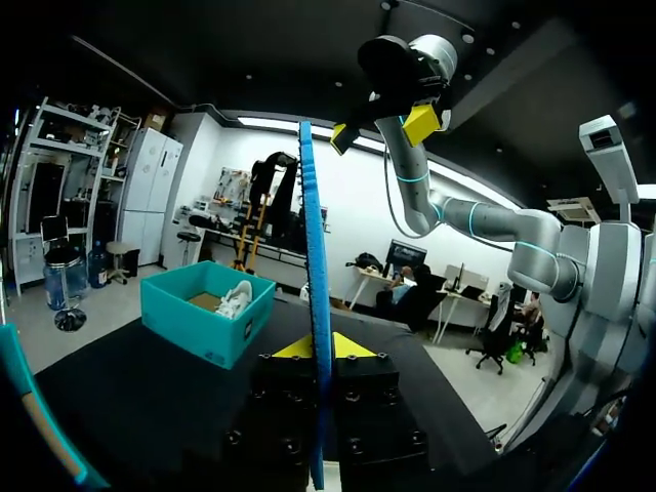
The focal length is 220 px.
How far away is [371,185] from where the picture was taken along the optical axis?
125.56 inches

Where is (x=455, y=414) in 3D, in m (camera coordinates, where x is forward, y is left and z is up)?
(0.376, -0.347, -0.439)

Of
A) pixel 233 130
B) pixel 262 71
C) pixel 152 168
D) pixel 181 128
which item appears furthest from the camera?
pixel 233 130

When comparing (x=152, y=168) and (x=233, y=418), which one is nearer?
(x=233, y=418)

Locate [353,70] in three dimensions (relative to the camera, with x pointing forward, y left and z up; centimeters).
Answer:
(216.5, -36.5, 246.1)

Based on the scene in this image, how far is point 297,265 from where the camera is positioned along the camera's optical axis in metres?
3.272

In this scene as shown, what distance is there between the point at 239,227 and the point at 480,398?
11.943ft

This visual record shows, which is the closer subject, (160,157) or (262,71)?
(160,157)

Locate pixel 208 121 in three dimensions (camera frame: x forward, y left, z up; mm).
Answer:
(2744, 1962, 2164)

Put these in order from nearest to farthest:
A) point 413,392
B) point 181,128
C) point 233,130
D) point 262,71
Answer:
point 413,392 < point 262,71 < point 181,128 < point 233,130

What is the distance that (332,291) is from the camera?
331.3 centimetres

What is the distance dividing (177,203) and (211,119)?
5.045ft

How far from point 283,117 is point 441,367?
3919mm

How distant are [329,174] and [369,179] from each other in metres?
0.624

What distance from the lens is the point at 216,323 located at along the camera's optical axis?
1.313ft

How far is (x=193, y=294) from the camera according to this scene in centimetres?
68.7

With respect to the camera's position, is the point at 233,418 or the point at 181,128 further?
the point at 181,128

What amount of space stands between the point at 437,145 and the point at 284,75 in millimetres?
2595

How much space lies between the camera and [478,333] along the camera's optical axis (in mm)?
3157

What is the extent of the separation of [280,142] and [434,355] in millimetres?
3857

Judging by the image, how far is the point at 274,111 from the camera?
281.4 centimetres

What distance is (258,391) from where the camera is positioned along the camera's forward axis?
0.064 meters

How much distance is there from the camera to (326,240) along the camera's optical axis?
326.8 cm
